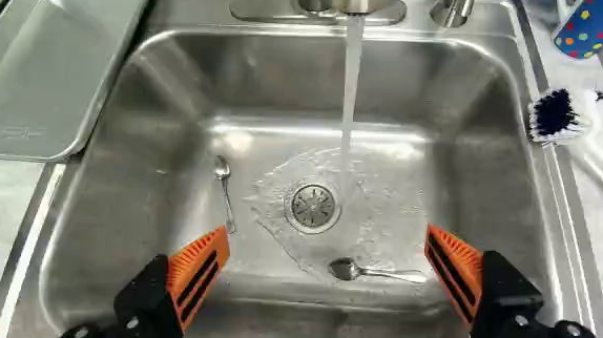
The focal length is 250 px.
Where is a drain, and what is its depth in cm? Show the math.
Position in the image: (311, 211)
Edge pixels: (295, 226), (332, 192)
Span in pixels = √((332 − 295)² + (226 − 192)²) = 50 px
Physical span ≈ 9.5 cm
Distance from the camera = focal length × physical span ÷ span in pixels = 250 × 9.5 ÷ 50 = 47.5 cm
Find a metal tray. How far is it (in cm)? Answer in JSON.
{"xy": [53, 53], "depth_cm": 32.9}
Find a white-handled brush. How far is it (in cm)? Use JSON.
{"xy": [563, 115], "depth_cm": 23.6}
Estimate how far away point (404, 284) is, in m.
0.418
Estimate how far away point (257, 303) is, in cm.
40.8
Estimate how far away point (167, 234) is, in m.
0.420
